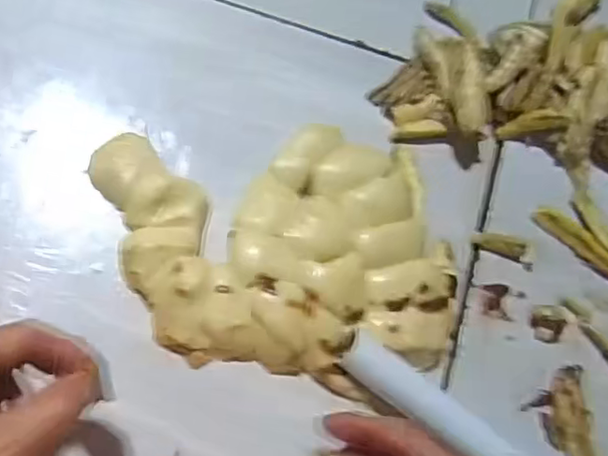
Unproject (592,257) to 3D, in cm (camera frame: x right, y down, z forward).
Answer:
(18.6, 1.9, 46.7)

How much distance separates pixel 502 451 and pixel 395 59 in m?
0.28

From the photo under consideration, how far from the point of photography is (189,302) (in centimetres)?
37.7

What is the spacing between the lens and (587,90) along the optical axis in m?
0.48

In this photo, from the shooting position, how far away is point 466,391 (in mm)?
424

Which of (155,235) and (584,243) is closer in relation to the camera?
(155,235)

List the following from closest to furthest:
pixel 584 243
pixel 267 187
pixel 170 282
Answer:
pixel 170 282 < pixel 267 187 < pixel 584 243

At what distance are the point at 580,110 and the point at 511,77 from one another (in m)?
0.05

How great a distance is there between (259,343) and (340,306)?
5.7cm

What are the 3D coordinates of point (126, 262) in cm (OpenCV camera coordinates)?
(-11.7, 2.3, 38.3)

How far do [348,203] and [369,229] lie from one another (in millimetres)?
22

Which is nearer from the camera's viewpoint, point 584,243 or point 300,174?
point 300,174

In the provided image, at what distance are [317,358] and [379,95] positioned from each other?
0.20 meters

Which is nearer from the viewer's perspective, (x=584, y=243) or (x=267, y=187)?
(x=267, y=187)

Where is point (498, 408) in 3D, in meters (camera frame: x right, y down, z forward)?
(0.115, 0.113, 0.422)

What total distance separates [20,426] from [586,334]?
366 millimetres

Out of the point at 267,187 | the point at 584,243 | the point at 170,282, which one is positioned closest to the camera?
the point at 170,282

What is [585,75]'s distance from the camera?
0.49 m

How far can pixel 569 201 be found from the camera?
479 millimetres

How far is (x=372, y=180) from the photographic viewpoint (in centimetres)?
43.2

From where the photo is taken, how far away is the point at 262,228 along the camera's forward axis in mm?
407

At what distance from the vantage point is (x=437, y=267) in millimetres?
429

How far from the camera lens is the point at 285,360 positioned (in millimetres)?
385
